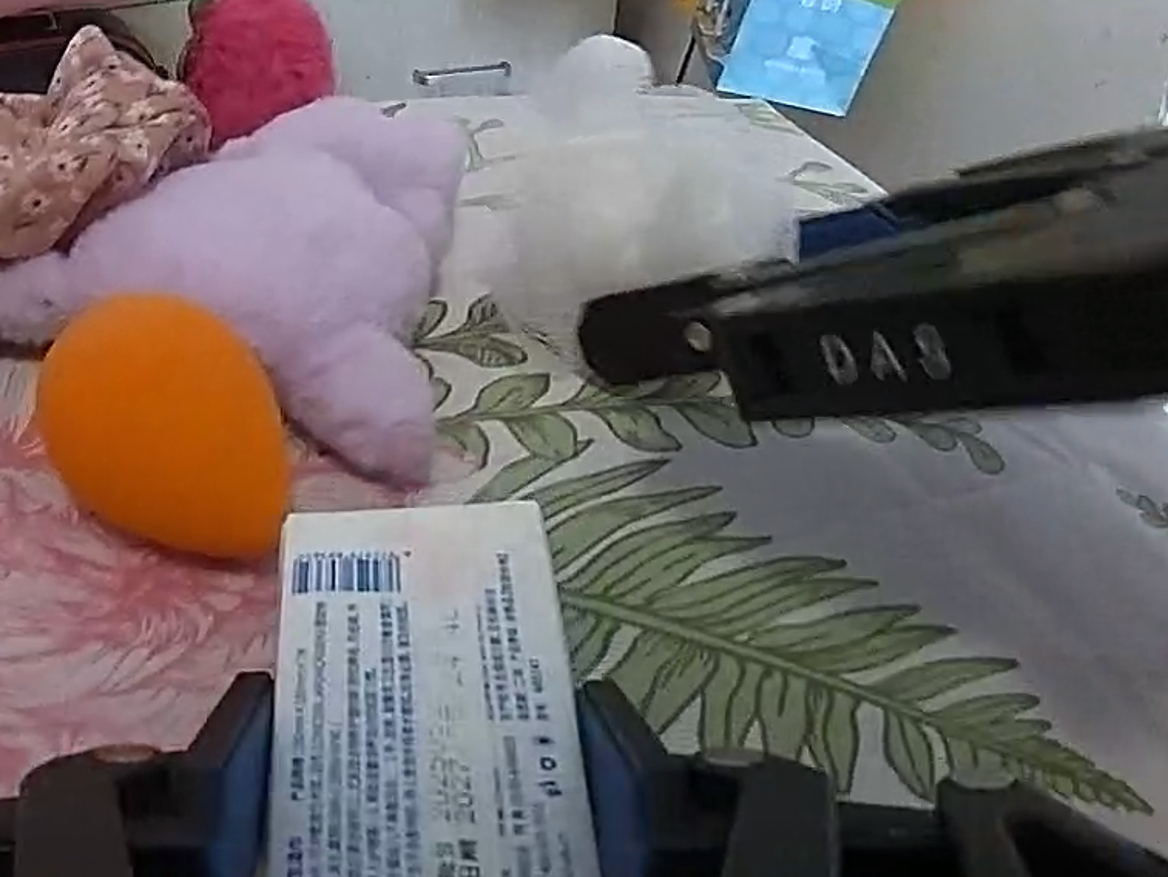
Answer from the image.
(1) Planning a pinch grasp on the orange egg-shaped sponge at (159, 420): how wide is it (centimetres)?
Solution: The true width of the orange egg-shaped sponge at (159, 420) is 4.4 cm.
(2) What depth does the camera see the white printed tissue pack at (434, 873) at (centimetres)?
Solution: The camera is separated from the white printed tissue pack at (434, 873) by 12.1 cm.
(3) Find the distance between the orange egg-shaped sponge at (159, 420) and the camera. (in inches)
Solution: In this image, the depth of the orange egg-shaped sponge at (159, 420) is roughly 7.3 in.
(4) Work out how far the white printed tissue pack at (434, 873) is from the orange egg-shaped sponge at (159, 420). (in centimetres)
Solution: The segment joining the white printed tissue pack at (434, 873) and the orange egg-shaped sponge at (159, 420) has a length of 9.4 cm.
